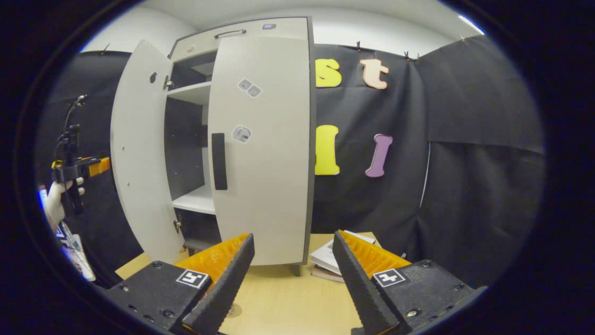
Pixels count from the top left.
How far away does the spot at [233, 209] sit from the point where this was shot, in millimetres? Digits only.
446
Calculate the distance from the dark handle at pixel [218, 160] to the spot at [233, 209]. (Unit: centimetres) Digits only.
16.4
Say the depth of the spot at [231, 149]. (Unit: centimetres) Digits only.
42.1
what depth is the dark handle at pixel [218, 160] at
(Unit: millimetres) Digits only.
391
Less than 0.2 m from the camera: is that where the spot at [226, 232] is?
No.
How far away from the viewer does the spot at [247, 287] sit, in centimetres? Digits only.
48.6
